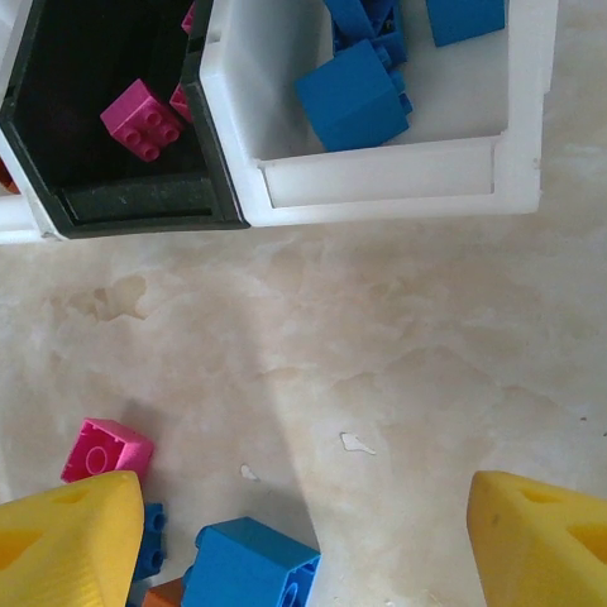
To increase the gap between the blue lego located at (x=249, y=565) and the blue brick located at (x=458, y=22) by moving only the blue lego located at (x=249, y=565), do I sweep it right or left in the image?
1. left
2. right
1. left
For someone standing behind the camera and facing the same way, is the blue brick located at (x=458, y=22) to their left or right of the blue lego located at (x=249, y=565)?
1. left
2. right
2. right
If the image is revealed gradually from the bottom up, which of the blue brick located at (x=458, y=22) or the blue lego located at (x=249, y=565) appears last?
1. the blue brick
2. the blue lego
1. the blue brick
